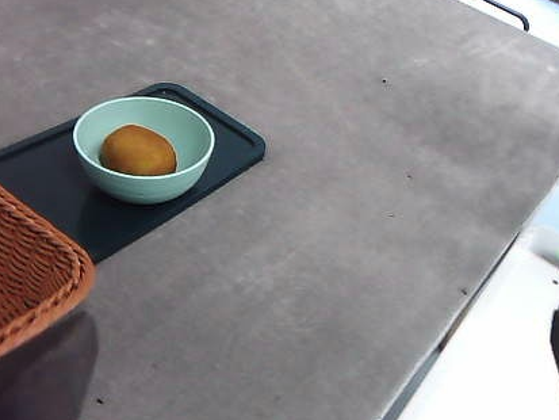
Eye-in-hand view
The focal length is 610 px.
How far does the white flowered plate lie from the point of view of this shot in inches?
I don't see a white flowered plate.
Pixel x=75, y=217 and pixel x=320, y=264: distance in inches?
Roughly 8.6 inches.
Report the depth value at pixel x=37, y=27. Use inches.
Somewhere near 30.2 inches.
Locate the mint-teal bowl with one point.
x=146, y=187
